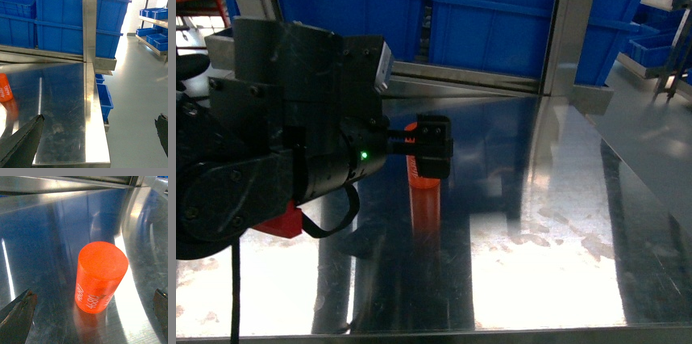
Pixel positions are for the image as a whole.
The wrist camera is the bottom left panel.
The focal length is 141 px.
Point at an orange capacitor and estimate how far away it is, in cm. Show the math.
Position in the image: (100, 276)
Edges: (77, 265), (116, 287)
Apparent span = sqrt((116 - 77)**2 + (287 - 265)**2) = 45 px
Real span ~ 4.2 cm
Depth = focal length * real span / apparent span = 141 * 4.2 / 45 = 13.2 cm
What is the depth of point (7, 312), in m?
0.075
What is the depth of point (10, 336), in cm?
7.2
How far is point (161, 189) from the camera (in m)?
0.494
